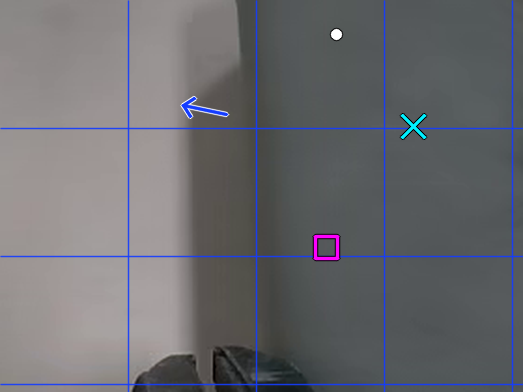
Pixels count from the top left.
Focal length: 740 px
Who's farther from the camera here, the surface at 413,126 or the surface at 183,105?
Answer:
The surface at 183,105
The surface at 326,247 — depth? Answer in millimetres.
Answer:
Around 112 millimetres
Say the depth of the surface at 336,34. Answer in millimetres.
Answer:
Around 129 millimetres
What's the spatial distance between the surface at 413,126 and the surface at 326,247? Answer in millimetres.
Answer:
Around 23 millimetres
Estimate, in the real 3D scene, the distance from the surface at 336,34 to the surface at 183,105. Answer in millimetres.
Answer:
Around 73 millimetres
